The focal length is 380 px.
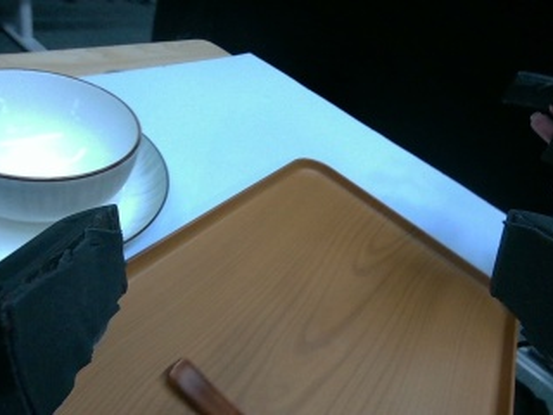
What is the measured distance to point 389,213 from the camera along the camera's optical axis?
0.408m

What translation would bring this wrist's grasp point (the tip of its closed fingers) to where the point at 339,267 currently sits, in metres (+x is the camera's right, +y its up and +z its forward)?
(0.046, -0.044, 0.213)

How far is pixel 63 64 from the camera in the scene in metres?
0.447

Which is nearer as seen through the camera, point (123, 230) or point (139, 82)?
point (123, 230)

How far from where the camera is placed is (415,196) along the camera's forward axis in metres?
0.475

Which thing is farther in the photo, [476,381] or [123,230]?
[476,381]

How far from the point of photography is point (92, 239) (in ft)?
0.244

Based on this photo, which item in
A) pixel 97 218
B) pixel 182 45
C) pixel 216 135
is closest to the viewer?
pixel 97 218

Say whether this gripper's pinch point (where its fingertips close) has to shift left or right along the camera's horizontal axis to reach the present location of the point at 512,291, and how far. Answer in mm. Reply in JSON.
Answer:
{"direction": "right", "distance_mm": 44}

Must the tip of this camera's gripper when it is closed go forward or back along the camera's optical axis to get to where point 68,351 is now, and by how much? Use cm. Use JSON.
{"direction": "back", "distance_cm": 4.5}

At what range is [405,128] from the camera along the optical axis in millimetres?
1077

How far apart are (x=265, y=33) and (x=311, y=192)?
1.129 metres

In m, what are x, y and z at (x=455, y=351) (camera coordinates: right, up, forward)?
(0.143, -0.116, 0.300)

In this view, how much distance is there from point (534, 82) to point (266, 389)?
307mm

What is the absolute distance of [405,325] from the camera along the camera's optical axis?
0.992 ft

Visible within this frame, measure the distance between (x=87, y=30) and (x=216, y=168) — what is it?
190.2cm

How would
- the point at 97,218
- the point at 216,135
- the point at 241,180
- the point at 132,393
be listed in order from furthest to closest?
the point at 216,135, the point at 241,180, the point at 132,393, the point at 97,218

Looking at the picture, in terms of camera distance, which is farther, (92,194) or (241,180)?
(241,180)

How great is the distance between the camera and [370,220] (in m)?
0.397

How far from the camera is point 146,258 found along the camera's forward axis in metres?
0.255

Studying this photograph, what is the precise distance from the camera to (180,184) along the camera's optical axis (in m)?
0.337

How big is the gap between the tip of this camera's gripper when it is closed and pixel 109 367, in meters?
0.155

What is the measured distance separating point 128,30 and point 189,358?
2199mm

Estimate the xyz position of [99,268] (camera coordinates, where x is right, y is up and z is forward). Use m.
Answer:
(-0.036, -0.013, 0.077)

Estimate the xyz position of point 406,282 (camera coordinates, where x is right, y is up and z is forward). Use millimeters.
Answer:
(119, -69, 343)

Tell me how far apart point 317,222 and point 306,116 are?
22.9cm
